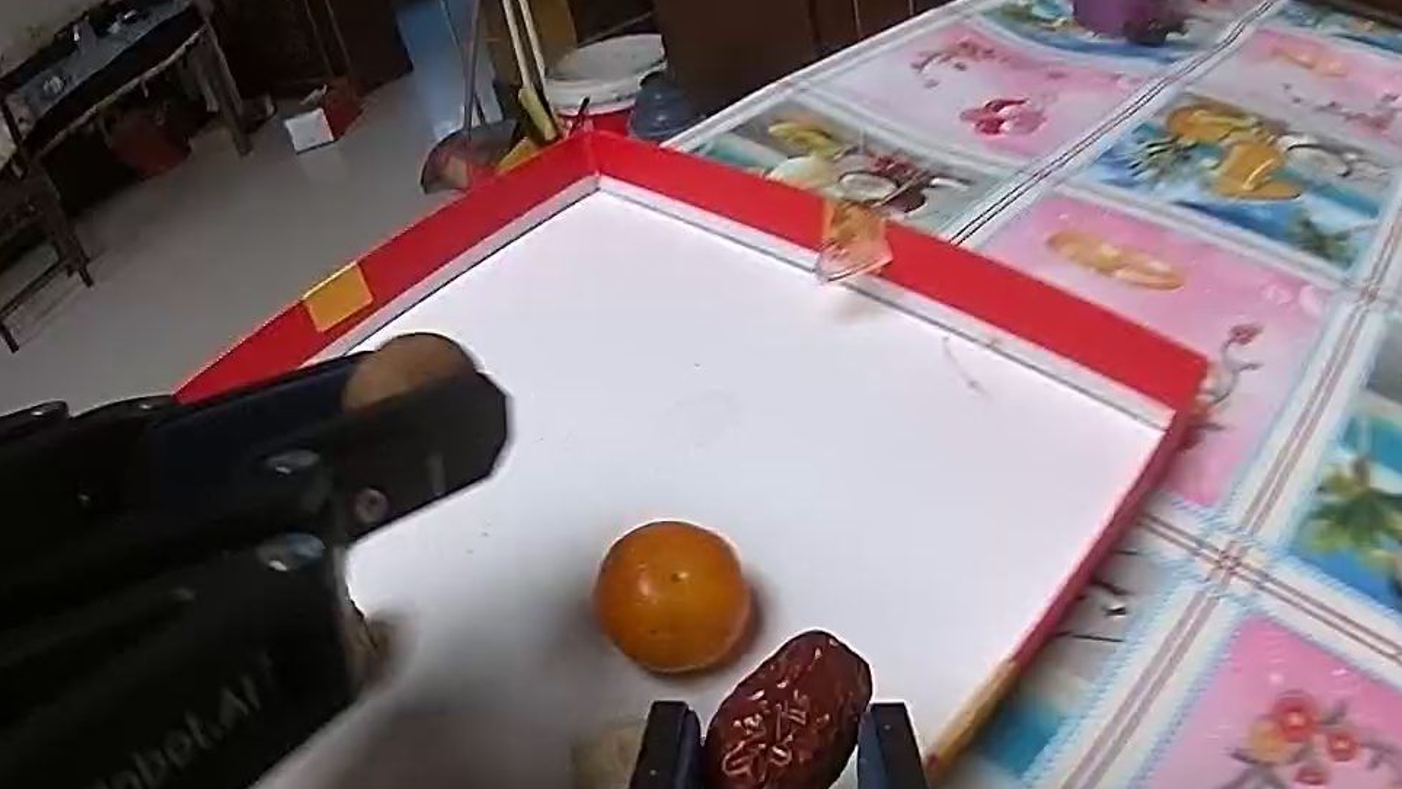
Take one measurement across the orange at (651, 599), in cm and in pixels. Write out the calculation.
Physical size: about 3.4 cm
Edge pixels: (594, 599), (757, 599)
Size in pixels = 757 - 594 = 163 px
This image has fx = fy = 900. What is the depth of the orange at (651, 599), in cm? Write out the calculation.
Depth = focal length * physical size / size in pixels = 900 * 3.4 / 163 = 18.8 cm
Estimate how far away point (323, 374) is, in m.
0.14
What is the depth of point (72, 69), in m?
2.34
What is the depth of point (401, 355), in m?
0.14
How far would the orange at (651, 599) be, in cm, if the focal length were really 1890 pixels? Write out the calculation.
Depth = focal length * physical size / size in pixels = 1890 * 3.4 / 163 = 39.4 cm
